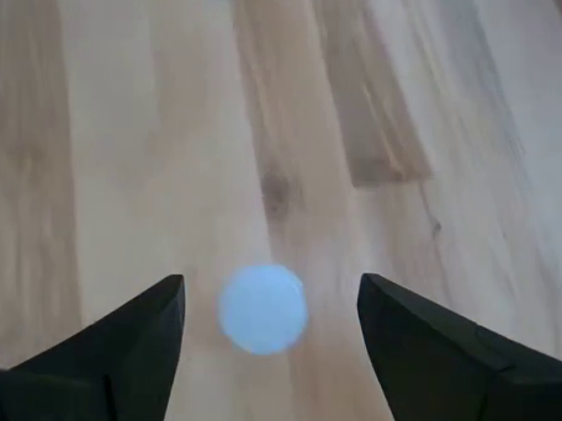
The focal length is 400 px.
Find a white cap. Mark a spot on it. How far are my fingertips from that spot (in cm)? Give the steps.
Where the fingertips would meet: at (275, 293), depth ≈ 10.9 cm
White cap: at (261, 307), depth ≈ 11.7 cm
Ahead = object depth − fingertip depth = 11.7 − 10.9 = 0.8 cm
Right of the fingertips ≈ -0.3 cm
Down from the fingertips ≈ 0.6 cm
Distance = √(ahead² + right² + down²) = √(0.8² + (-0.3)² + 0.6²) = 1.0 cm
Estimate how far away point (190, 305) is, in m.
0.177
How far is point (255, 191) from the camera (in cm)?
19.0
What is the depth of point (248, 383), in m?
0.170
